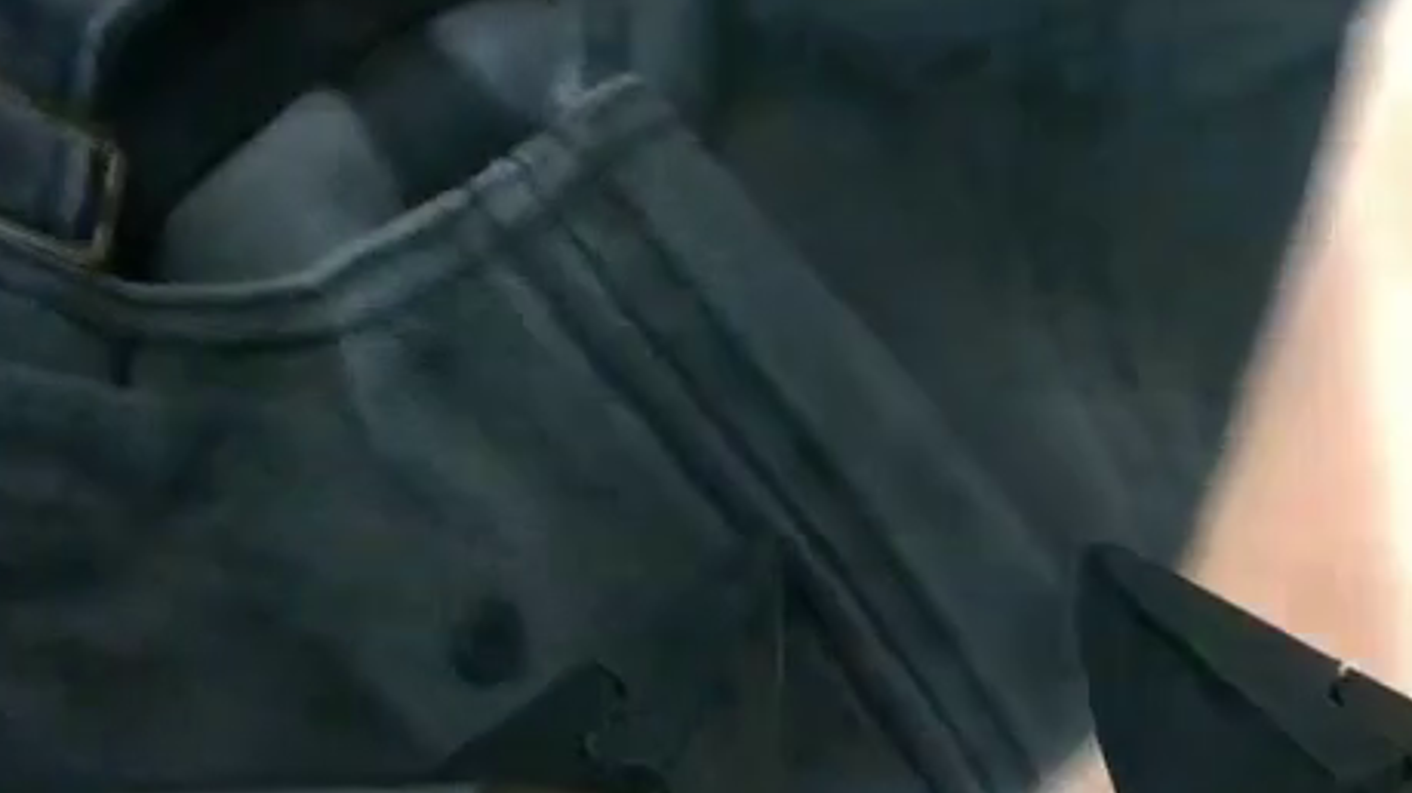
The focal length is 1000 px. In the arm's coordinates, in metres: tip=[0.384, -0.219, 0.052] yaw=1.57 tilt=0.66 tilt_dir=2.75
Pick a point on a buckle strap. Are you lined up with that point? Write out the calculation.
Buckle strap: at (4, 167)
Where the gripper would land if lowered straight down: (943, 583)
Offset right in the image ≈ -0.096 m
Offset up in the image ≈ 0.039 m
Image right, in the arm's axes = (cos(yaw), sin(yaw)) = (cos(1.57), sin(1.57)) = (0.001, 1.000)
Image up, in the arm's axes = (-sin(yaw), cos(yaw)) = (-1.000, 0.001)
Move = offset right · image right + offset up · image up = -0.096 · (0.001, 1.000) + 0.039 · (-1.000, 0.001) = (-0.039, -0.096) m
Target = tip + move = (0.384, -0.219) + (-0.039, -0.096) = (0.345, -0.315) m
Length of the move = √((-0.039)² + (-0.096)²) = 0.104 m
Lined up (within 0.02 m)? 0.104 ≥ 0.02, so no
